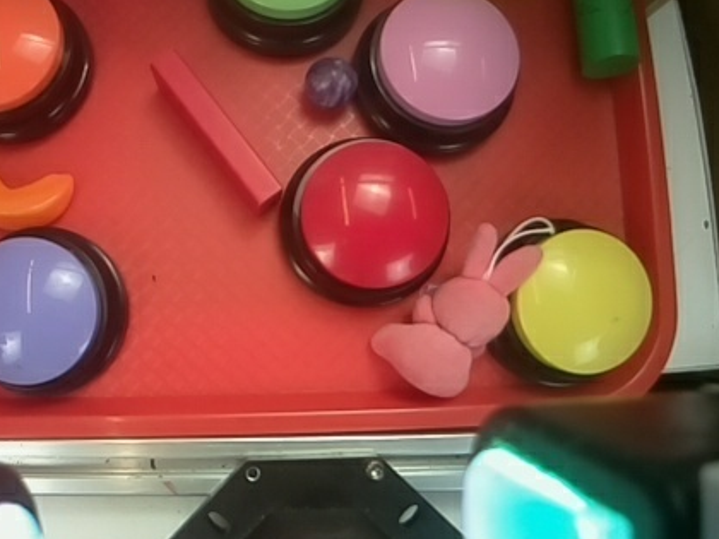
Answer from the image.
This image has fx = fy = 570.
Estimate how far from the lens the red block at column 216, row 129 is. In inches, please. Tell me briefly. Maybe 10.9 in.
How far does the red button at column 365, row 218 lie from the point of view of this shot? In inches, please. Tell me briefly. Somewhere near 10.7 in.
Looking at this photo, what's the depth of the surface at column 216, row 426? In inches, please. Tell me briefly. About 10.7 in.
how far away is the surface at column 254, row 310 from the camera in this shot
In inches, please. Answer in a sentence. It's about 11.4 in away.
